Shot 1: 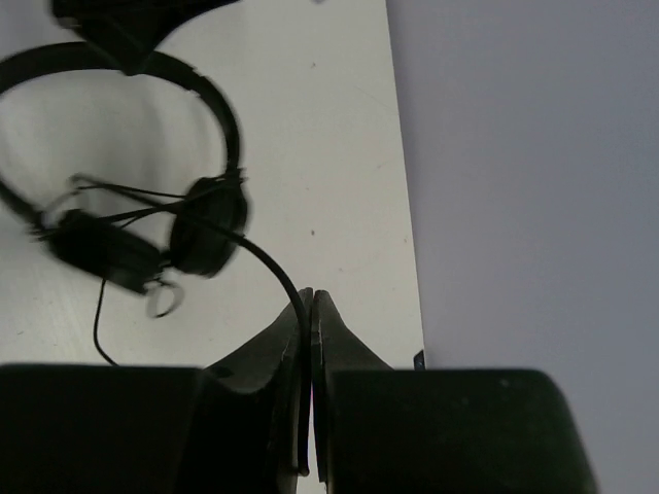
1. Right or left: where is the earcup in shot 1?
left
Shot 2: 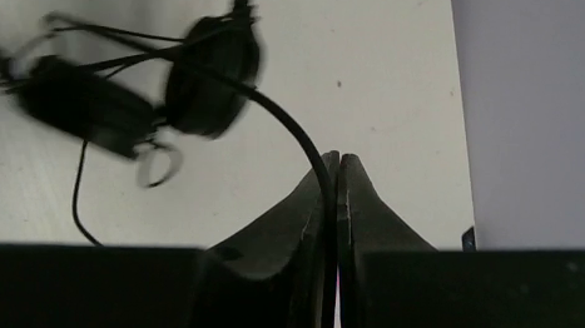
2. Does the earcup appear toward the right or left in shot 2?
left
